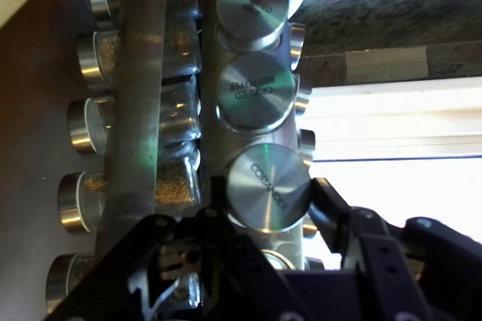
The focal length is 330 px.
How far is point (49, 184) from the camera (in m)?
0.312
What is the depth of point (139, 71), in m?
0.181
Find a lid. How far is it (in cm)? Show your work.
Pixel: (267, 176)
Opposite edges: (268, 144), (268, 232)
Size in pixels = 232 − 144 = 88 px
Actual size ≈ 4.2 cm
Depth = focal length × actual size ÷ size in pixels = 330 × 4.2 ÷ 88 = 15.8 cm
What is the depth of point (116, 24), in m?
0.192
